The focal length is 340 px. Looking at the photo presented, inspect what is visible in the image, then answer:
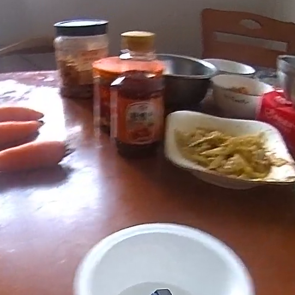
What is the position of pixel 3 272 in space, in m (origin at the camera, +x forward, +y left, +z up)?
(0.246, 0.118, -0.103)

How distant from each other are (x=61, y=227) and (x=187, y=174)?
16.9 cm

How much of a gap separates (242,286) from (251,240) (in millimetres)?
126

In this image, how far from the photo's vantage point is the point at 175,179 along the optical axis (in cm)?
39.2

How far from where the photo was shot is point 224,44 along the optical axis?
1229 mm

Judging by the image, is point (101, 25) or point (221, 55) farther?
point (221, 55)

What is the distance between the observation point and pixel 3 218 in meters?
0.31

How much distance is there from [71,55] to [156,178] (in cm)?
31.1

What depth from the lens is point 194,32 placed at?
4.680 feet

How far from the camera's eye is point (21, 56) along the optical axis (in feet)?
4.34

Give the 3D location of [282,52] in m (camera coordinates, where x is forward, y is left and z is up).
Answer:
(1.258, -0.558, 0.396)

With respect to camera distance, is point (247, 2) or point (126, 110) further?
point (247, 2)

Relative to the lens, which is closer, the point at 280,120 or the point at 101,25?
the point at 280,120

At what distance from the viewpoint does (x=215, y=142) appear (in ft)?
1.44

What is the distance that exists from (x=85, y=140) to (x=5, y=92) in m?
0.28

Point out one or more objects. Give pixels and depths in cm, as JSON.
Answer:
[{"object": "white bowl", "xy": [126, 289], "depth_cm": 23.7}]

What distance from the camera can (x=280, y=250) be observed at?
11.95 inches

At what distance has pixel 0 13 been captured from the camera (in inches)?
50.17
